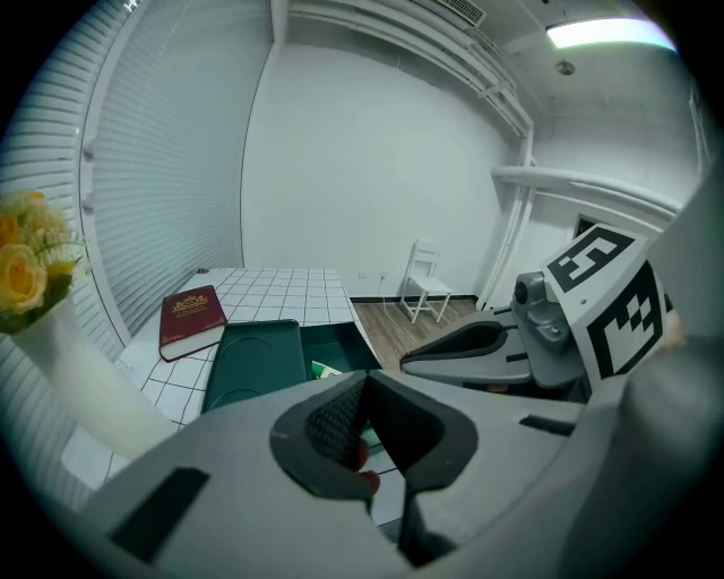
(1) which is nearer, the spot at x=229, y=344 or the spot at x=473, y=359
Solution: The spot at x=473, y=359
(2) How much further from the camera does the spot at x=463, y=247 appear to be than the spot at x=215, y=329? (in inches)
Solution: ~70.4 inches
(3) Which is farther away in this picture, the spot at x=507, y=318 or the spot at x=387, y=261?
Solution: The spot at x=387, y=261
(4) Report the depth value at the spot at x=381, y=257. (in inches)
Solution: ~72.3 inches
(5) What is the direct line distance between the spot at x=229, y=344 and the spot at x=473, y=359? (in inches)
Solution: ~13.1 inches
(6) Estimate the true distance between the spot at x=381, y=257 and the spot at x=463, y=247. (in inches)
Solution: ~46.9 inches
